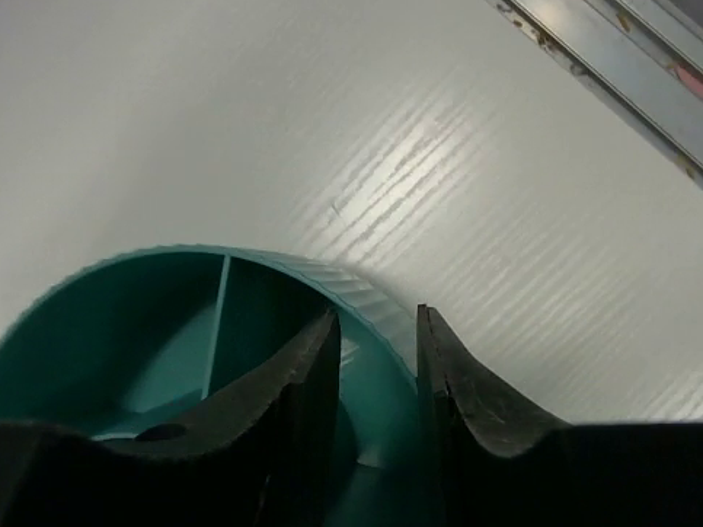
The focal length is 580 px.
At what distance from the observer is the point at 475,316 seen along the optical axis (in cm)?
23.5

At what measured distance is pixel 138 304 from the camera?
213 mm

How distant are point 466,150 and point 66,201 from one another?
0.612 ft

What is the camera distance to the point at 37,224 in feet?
0.921

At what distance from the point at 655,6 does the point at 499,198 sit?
11.2 centimetres

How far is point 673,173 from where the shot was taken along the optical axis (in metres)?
0.219

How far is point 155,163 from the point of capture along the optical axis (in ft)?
0.880

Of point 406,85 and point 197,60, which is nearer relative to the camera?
point 406,85

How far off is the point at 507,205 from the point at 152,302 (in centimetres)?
14.3

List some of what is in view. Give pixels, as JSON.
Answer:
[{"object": "teal tub", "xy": [147, 255]}]

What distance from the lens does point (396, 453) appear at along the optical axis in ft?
0.739

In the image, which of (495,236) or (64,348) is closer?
(64,348)

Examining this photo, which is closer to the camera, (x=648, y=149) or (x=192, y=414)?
(x=192, y=414)

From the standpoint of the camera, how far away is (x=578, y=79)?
0.754 feet

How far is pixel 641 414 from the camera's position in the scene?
22.0cm

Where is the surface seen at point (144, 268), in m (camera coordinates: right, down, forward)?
(-0.065, 0.001, 0.188)

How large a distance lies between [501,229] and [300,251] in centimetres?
8.6

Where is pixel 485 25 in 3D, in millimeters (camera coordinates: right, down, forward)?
(57, -101, 237)
